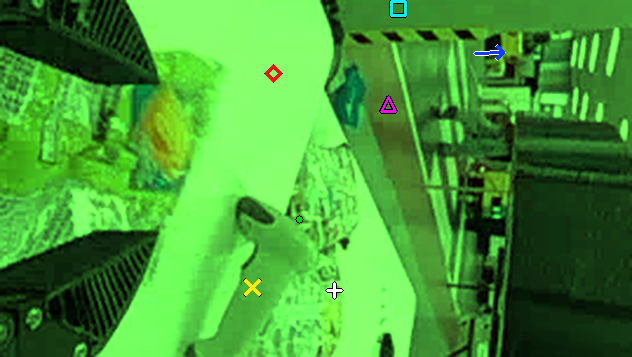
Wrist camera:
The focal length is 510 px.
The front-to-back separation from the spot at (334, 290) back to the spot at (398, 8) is 182.6cm.
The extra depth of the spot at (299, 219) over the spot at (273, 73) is 8.5cm.
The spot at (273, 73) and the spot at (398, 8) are 217.3cm apart.
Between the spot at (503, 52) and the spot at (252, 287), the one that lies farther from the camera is the spot at (503, 52).
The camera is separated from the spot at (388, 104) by 387.2cm.
